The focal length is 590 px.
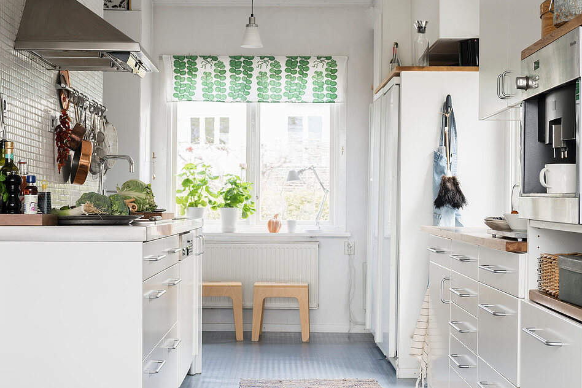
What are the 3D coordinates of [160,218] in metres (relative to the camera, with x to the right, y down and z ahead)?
(-0.60, 0.12, 2.73)

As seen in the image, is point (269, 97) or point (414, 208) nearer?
point (414, 208)

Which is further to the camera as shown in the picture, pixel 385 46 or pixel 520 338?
pixel 385 46

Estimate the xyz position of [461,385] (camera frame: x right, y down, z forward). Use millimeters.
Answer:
(667, 746, 2346)

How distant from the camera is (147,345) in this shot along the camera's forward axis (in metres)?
2.05

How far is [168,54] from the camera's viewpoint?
186 inches

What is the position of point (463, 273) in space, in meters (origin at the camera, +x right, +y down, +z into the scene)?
(0.68, 0.31, 2.37)

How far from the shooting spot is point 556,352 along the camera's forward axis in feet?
5.12

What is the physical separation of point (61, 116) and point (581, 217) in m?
2.33

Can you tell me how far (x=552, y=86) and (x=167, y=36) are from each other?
3.68 meters

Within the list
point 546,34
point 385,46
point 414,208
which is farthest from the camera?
point 385,46

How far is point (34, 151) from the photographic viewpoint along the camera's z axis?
2554 mm

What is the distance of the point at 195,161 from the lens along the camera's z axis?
4.82 m

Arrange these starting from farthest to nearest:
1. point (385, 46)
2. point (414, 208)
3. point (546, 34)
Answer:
point (385, 46) → point (414, 208) → point (546, 34)

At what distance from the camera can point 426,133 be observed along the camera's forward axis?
137 inches

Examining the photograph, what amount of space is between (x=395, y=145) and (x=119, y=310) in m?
2.09

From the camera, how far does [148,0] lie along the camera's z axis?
4.60m

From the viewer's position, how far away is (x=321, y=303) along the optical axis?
15.6 feet

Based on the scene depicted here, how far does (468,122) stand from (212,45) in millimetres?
2238

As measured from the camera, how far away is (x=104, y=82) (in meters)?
4.35

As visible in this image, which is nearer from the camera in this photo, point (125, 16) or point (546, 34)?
point (546, 34)

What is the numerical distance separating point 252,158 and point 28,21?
2.57 meters

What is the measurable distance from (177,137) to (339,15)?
164 centimetres
